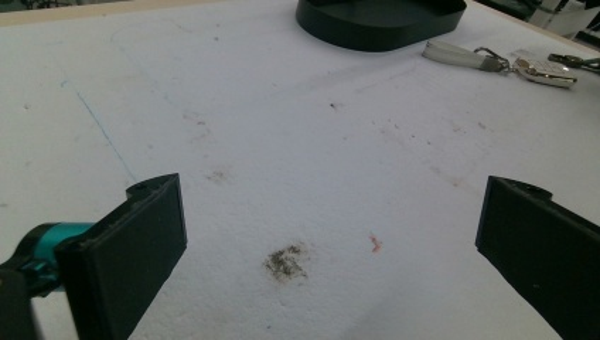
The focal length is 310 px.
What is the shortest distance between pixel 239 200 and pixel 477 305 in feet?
0.492

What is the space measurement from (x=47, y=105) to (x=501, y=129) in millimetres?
398

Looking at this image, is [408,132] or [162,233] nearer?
[162,233]

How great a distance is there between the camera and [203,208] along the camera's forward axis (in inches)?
7.30

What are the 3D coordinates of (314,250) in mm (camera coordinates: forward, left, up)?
(178, -8, -46)

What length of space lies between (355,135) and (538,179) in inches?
6.26

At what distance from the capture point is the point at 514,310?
0.171 m

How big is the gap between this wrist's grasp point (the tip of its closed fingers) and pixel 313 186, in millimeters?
99

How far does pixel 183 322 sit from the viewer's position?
5.52 inches

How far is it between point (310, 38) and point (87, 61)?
9.55 inches

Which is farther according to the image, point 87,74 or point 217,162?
point 87,74

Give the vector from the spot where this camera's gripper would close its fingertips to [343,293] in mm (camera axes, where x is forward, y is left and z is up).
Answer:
(48, -13, -58)

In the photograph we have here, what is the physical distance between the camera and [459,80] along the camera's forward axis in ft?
1.210

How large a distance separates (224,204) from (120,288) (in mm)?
128

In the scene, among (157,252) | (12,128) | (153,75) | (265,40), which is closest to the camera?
(157,252)

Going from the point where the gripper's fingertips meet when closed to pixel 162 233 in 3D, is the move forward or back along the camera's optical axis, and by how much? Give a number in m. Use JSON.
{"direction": "back", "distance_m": 0.033}

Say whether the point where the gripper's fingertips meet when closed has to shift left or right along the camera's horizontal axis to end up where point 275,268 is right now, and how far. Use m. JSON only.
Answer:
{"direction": "left", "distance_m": 0.023}

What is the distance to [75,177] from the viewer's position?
0.186 metres

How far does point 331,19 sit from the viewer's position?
1.155 feet

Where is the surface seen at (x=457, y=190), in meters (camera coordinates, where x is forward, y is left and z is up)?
(0.233, -0.120, -0.015)

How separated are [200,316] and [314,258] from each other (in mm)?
66

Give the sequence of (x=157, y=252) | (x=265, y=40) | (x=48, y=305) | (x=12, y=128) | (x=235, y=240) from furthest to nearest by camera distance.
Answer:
(x=265, y=40) > (x=12, y=128) > (x=235, y=240) > (x=48, y=305) > (x=157, y=252)

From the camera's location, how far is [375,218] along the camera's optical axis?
0.659 ft

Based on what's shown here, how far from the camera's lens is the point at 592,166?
0.284m

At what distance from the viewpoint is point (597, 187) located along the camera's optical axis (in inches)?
10.33

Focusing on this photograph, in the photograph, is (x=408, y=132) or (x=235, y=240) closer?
(x=235, y=240)

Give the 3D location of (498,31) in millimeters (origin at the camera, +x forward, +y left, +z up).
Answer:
(511, -333, 232)
